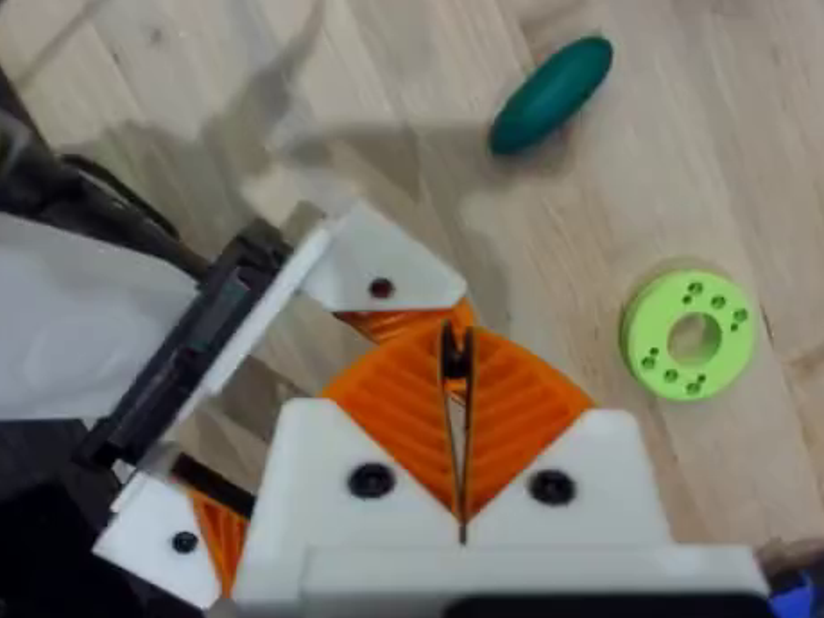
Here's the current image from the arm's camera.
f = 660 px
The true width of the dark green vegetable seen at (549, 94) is 1.4 inches.
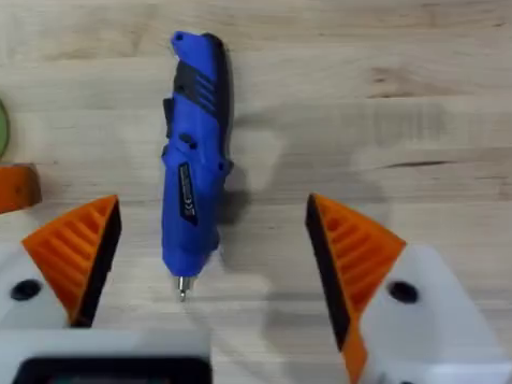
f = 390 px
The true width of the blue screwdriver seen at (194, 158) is 2.2 inches.
